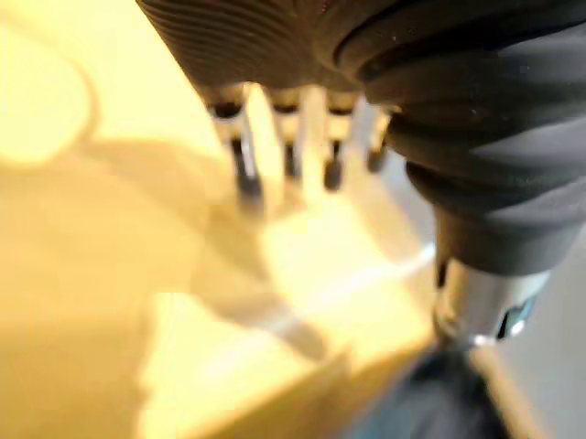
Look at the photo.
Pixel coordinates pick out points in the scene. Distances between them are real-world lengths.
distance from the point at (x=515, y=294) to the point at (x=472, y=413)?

15.5 centimetres.

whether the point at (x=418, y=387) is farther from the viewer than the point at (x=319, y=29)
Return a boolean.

True

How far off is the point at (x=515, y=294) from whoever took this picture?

6.7 centimetres.

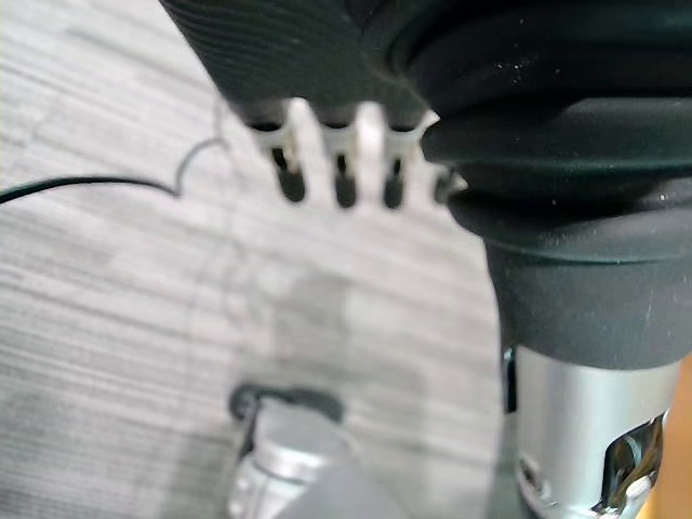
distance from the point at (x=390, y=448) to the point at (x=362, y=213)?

44.5 centimetres.

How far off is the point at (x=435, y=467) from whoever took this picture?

61.2 centimetres.

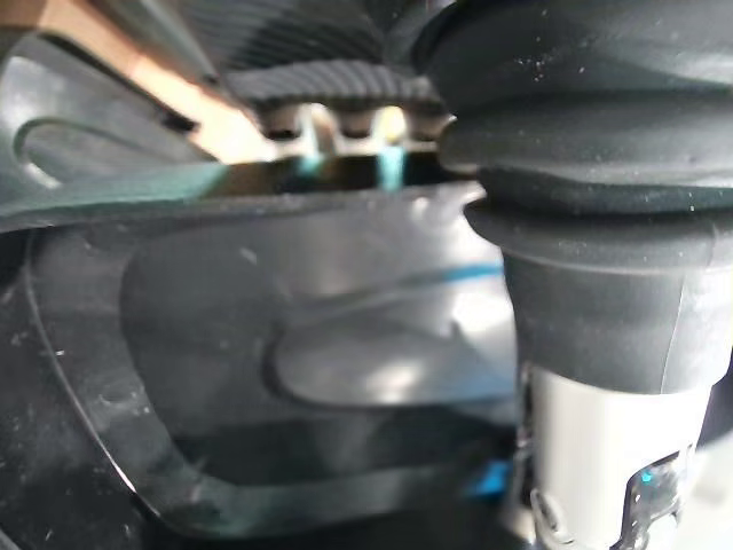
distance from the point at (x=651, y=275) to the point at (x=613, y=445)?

4.8 centimetres.

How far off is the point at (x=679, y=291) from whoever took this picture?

6.2 centimetres.

